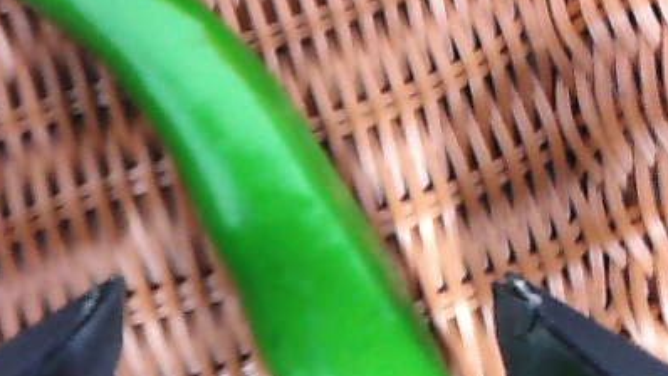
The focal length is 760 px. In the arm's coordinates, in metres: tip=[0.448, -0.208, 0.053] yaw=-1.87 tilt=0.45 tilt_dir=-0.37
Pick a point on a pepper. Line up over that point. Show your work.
Pepper: pixel (267, 198)
Going straight down, the gripper lands at: (311, 301)
Offset right in the picture ≈ -0.008 m
Offset up in the picture ≈ 0.019 m
Picture right, in the arm's axes = (cos(yaw), sin(yaw)) = (cos(-1.87), sin(-1.87)) = (-0.295, -0.956)
Picture up, in the arm's axes = (-sin(yaw), cos(yaw)) = (0.956, -0.295)
Move = offset right * picture right + offset up * picture up = -0.008 * (-0.295, -0.956) + 0.019 * (0.956, -0.295) = (0.021, 0.002) m
Target = tip + move = (0.448, -0.208) + (0.021, 0.002) = (0.469, -0.206) m
Distance to move = sqrt(0.021^2 + 0.002^2) = 0.021 m
Lined up before the move (within 0.02 m)? 0.021 >= 0.02, so no
